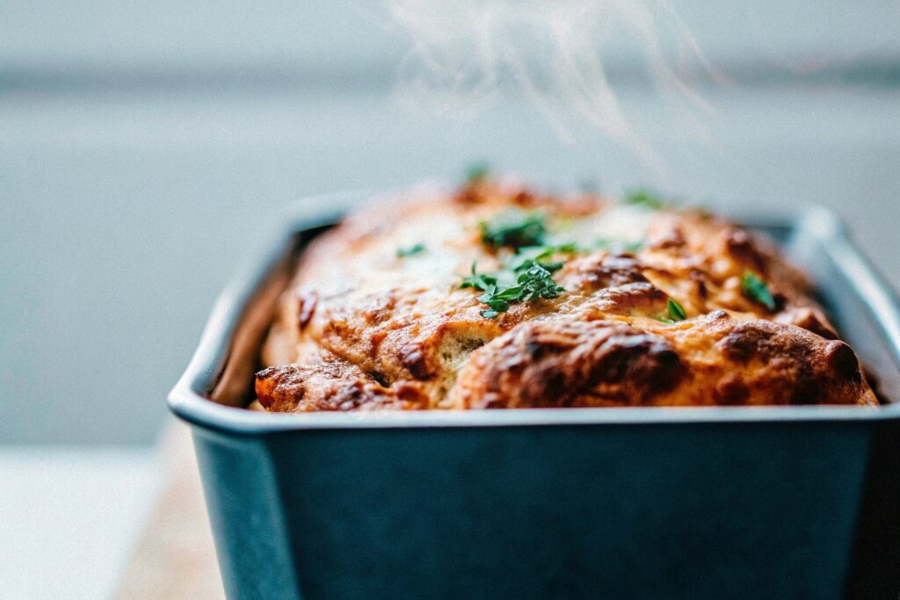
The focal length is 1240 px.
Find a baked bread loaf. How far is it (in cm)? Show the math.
Location: (548, 312)
Edges: (283, 303), (831, 326)
Apparent size = √((831 - 283)² + (326 - 303)²) = 548 px
Physical size ≈ 10.7 cm
Distance from the camera = focal length · physical size / apparent size = 1240 · 10.7 / 548 = 24.2 cm
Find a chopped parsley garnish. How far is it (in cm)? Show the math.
Location: (518, 292)
Edges: (460, 287), (555, 283)
Apparent size = √((555 - 460)² + (287 - 283)²) = 95 px
Physical size ≈ 1.8 cm
Distance from the camera = focal length · physical size / apparent size = 1240 · 1.8 / 95 = 23.5 cm
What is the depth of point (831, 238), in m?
0.303
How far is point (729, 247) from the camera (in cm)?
27.2
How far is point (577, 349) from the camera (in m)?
0.213
